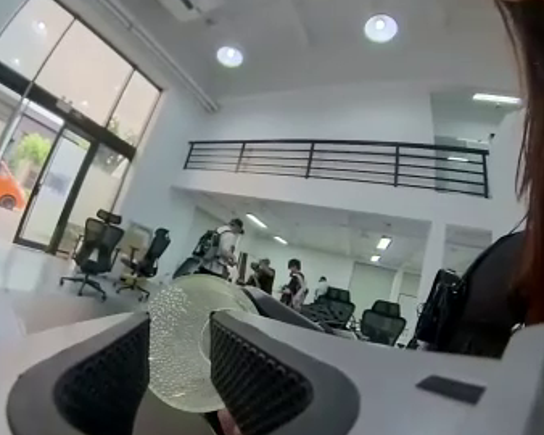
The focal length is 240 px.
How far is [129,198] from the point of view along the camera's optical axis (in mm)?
4064

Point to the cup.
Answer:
(182,342)

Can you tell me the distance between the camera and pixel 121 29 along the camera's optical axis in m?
3.134

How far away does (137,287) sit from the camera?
3504 mm

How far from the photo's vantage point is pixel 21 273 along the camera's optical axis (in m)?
1.770

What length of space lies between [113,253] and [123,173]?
89.21 inches

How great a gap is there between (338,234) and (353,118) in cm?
226.3

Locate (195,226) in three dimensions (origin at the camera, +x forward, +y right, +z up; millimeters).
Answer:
(5724, -1822, -236)

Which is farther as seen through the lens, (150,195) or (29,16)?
(150,195)

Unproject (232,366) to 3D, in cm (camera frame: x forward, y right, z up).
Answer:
(9.2, -1.2, -6.1)

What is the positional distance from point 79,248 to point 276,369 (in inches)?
127.16

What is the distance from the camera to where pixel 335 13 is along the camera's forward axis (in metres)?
3.539

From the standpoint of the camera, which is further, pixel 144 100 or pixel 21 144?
pixel 144 100

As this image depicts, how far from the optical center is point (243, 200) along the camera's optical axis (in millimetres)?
4998

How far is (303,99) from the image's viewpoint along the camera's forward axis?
493.5cm

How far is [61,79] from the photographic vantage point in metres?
2.584

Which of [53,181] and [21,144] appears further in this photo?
[53,181]

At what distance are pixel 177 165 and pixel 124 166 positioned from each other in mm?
1267
